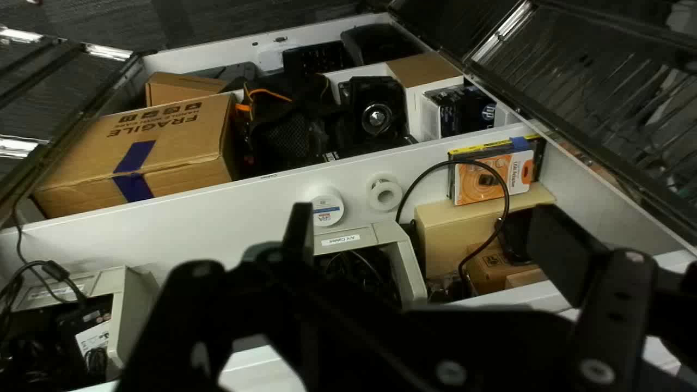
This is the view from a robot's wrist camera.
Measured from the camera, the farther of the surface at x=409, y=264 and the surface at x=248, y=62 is the surface at x=248, y=62.
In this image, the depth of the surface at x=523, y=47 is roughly 28.5 inches.
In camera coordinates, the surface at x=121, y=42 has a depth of 55.0 inches.
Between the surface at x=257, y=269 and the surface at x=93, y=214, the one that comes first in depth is the surface at x=257, y=269.
